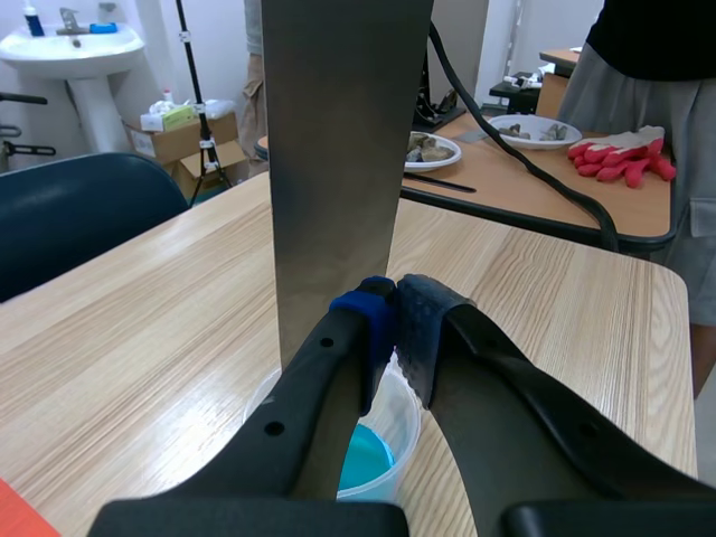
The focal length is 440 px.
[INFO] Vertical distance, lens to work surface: 28.5 centimeters
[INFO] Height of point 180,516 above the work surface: 23.7 centimeters
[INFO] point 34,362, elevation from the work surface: 0.0 centimeters
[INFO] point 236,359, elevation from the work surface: 0.0 centimeters
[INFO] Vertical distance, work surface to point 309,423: 22.5 centimeters
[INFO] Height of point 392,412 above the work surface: 6.3 centimeters
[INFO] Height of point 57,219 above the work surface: 2.8 centimeters
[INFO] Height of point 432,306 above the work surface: 21.7 centimeters
